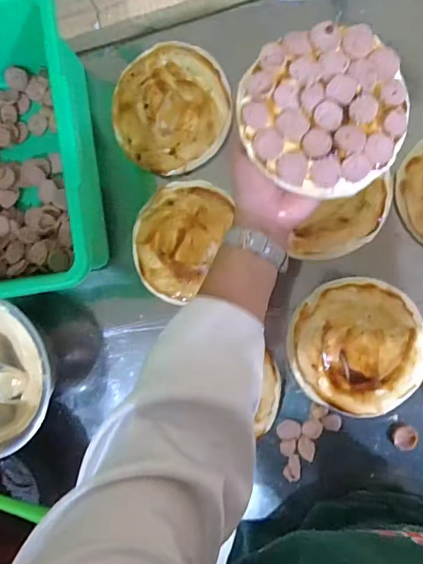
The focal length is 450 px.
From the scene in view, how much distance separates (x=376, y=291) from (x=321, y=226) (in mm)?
92

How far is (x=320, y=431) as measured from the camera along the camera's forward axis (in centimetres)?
51.9

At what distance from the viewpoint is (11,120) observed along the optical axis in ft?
1.94

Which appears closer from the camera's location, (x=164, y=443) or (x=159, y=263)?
(x=164, y=443)

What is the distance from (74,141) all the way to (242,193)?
181mm

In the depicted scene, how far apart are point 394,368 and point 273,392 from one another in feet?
0.44

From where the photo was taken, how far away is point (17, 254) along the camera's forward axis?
22.19 inches

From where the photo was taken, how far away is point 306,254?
0.52 m

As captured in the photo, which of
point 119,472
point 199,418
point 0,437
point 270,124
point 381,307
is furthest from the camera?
point 0,437

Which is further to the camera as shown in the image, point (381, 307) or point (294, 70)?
point (381, 307)

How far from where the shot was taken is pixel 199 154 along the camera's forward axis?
0.54 metres

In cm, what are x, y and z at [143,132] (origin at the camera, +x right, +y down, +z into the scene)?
(-8.4, -18.4, 55.5)

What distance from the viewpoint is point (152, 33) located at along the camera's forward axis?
56.4 centimetres

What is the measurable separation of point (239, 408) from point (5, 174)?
0.45 metres

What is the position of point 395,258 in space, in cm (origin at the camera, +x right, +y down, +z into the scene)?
(39.7, -5.1, 96.9)

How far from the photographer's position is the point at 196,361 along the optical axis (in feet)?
1.17

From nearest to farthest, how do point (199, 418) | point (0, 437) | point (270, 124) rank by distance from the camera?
point (199, 418)
point (270, 124)
point (0, 437)

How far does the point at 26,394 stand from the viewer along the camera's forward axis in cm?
58.5

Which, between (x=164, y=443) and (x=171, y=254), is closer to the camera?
(x=164, y=443)

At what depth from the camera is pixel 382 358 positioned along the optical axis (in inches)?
19.28

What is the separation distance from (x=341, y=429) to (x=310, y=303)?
0.511ft

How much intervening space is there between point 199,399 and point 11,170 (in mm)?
434

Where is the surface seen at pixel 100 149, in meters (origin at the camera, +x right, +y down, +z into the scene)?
(-0.153, -0.181, 0.617)
